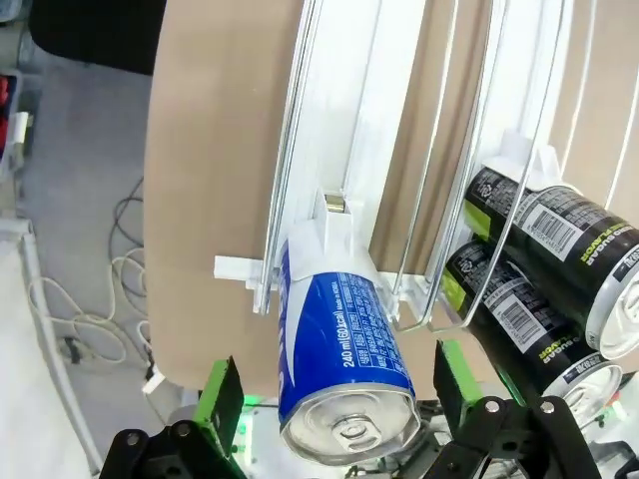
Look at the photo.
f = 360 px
Does this frame include the blue can?
Yes.

Where along the depth axis is the black cans located at (544, 263), counting from the camera?
The camera sees the black cans located at (544, 263) at a depth of 14.8 centimeters.

Judging by depth only, is pixel (41, 389) nearer to the viewer than pixel (308, 316)?
No.

